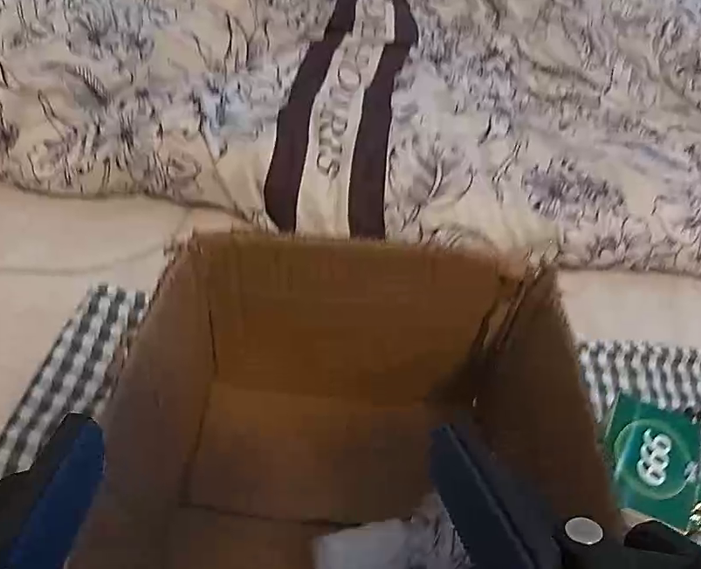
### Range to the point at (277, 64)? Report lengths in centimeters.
I'd estimate 61.9 centimeters.

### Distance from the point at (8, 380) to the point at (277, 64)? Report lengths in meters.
Approximately 0.471 meters.

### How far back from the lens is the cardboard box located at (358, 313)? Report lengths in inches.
Roughly 13.4 inches from the viewpoint.

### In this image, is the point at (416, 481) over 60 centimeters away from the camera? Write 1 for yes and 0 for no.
0

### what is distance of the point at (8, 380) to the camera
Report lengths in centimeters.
Roughly 38.0 centimeters.

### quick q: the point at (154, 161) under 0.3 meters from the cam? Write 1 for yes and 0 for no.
0

